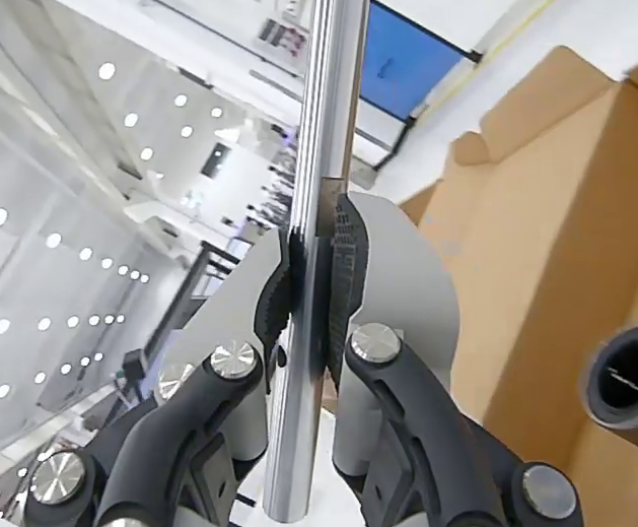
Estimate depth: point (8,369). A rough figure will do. 5.84 m
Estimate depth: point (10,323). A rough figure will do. 5.55 m
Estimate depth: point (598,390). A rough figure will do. 0.23 m
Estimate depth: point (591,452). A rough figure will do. 0.30 m
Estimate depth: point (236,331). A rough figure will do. 0.10 m
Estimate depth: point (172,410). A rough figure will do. 0.08 m
